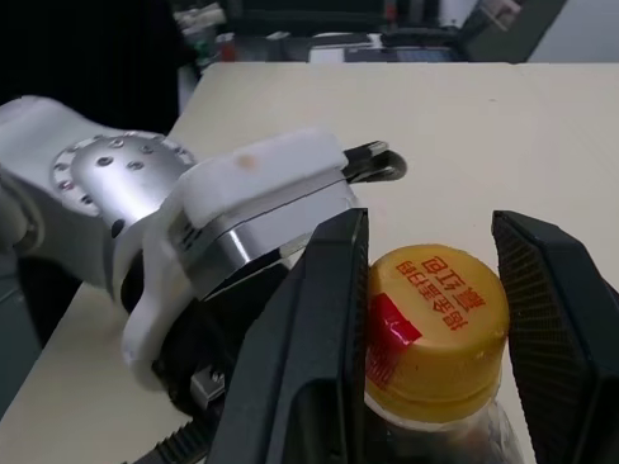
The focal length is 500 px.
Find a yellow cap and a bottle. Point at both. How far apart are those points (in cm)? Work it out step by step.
Yellow cap: pixel (439, 304), depth: about 8.3 cm
Bottle: pixel (439, 427), depth: about 8.3 cm
Offset across the image: about 2.0 cm
Depth offset = 8.3 - 8.3 = 0.0 cm
Total distance = sqrt(offset across the image^2 + depth offset^2) = sqrt(2.0^2 + 0.0^2) = 2.0 cm
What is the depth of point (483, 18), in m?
1.001
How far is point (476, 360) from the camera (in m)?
0.078
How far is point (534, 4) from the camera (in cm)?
87.4
